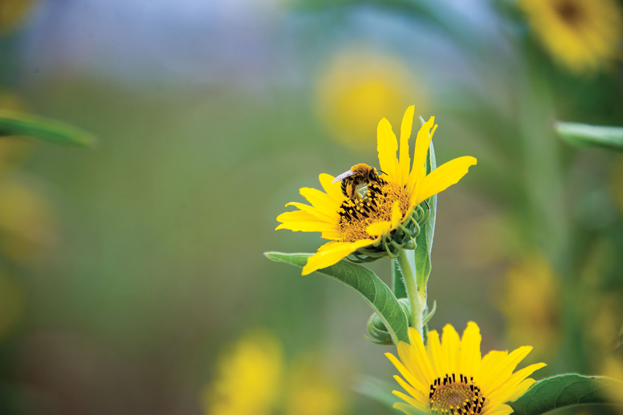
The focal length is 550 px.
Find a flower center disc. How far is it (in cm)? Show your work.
Location: (370, 209)
Opposite edges: (339, 231), (403, 187)
Size in pixels = sqrt((403 - 339)^2 + (231 - 187)^2) = 78 px
Real size: about 2.5 cm
Depth = focal length * real size / size in pixels = 550 * 2.5 / 78 = 17.6 cm
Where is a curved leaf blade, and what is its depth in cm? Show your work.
Location: (362, 289)
Opposite edges: (265, 252), (407, 323)
Size in pixels = sqrt((407 - 265)^2 + (323 - 252)^2) = 159 px
Real size: about 4.6 cm
Depth = focal length * real size / size in pixels = 550 * 4.6 / 159 = 15.9 cm
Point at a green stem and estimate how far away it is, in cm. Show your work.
Location: (411, 292)
Opposite edges: (401, 249), (422, 341)
Size in pixels = sqrt((422 - 401)^2 + (341 - 249)^2) = 94 px
Real size: about 2.8 cm
Depth = focal length * real size / size in pixels = 550 * 2.8 / 94 = 16.4 cm
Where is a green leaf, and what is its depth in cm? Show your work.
Location: (426, 231)
Opposite edges: (421, 286), (431, 140)
Size in pixels = sqrt((431 - 421)^2 + (286 - 140)^2) = 146 px
Real size: about 4.5 cm
Depth = focal length * real size / size in pixels = 550 * 4.5 / 146 = 17.0 cm
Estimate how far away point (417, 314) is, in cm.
16.5
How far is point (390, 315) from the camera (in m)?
0.158
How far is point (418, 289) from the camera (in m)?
0.170
